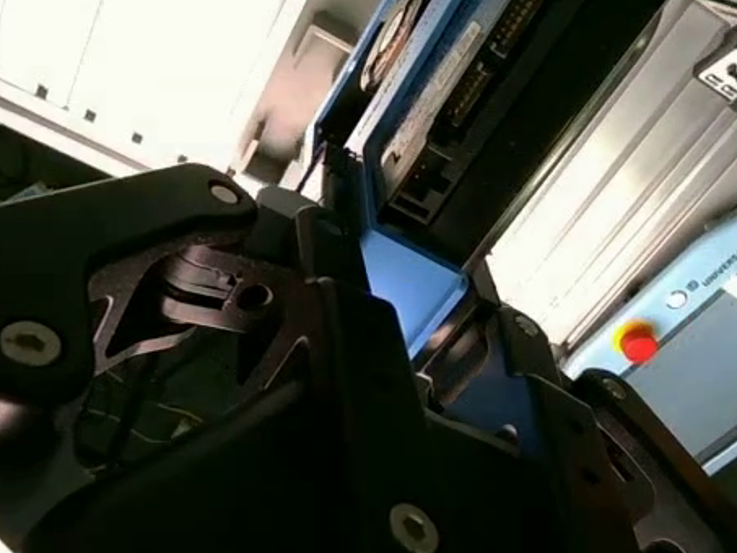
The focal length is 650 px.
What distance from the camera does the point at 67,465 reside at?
0.067 meters

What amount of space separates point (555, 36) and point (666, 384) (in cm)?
57.5

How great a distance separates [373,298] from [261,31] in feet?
1.394

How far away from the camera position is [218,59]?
48.1 centimetres

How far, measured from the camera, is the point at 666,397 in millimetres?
621

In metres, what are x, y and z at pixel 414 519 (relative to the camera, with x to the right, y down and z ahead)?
(0.005, 0.025, 0.068)

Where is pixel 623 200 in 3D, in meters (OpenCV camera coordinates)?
(0.216, -0.064, 0.554)

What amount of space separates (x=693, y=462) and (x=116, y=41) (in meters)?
0.482

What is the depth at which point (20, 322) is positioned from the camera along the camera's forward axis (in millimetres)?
68

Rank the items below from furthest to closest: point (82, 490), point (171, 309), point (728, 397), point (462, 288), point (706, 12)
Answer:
point (728, 397), point (706, 12), point (462, 288), point (171, 309), point (82, 490)

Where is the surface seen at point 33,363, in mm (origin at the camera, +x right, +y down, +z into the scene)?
(-35, 9, 65)

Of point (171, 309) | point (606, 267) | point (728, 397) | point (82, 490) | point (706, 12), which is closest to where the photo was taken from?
point (82, 490)

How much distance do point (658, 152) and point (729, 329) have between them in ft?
0.586

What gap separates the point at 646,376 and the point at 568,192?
19.5cm

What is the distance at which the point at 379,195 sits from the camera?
0.436 ft

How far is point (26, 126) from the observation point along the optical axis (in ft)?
1.641

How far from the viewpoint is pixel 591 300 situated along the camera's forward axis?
0.602 meters

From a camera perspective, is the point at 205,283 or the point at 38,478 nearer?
the point at 38,478

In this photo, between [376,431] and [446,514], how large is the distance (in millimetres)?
12

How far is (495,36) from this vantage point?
4.57 inches

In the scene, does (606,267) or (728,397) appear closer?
(606,267)

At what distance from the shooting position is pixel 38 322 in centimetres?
6.9

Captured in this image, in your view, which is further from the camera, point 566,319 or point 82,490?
point 566,319
